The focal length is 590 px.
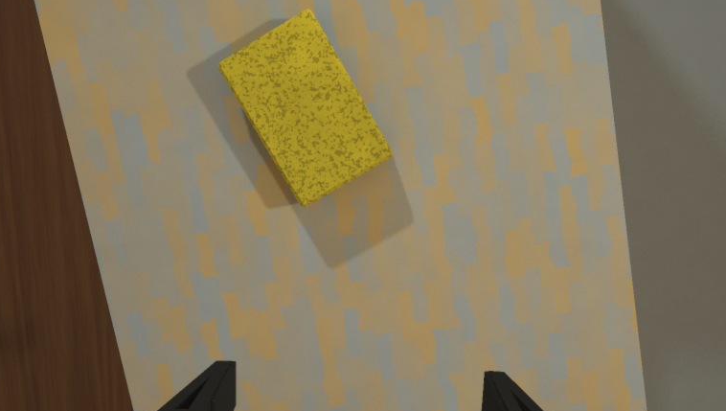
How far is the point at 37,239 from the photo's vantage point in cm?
37.9

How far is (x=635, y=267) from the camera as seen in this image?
1250 millimetres

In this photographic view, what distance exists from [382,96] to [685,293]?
1.151 meters

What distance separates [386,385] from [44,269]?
0.235 metres

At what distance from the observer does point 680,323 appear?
1.264m

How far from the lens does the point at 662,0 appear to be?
1.176m

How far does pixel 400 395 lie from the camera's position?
386 mm

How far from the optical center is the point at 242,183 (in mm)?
370

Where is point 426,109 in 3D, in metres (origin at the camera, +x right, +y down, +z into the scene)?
(0.039, -0.059, 0.361)

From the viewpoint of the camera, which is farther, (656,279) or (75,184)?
(656,279)

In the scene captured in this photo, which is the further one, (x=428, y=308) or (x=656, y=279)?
(x=656, y=279)

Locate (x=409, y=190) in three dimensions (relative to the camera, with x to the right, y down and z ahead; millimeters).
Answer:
(29, -10, 368)

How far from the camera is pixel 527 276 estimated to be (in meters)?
0.373

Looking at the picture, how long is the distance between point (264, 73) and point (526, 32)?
15.7 centimetres

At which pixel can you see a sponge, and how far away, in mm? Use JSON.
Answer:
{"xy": [306, 108], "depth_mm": 334}

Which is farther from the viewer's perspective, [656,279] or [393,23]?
[656,279]

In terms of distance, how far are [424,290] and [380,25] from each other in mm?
167

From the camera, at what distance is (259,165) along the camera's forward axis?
368 mm
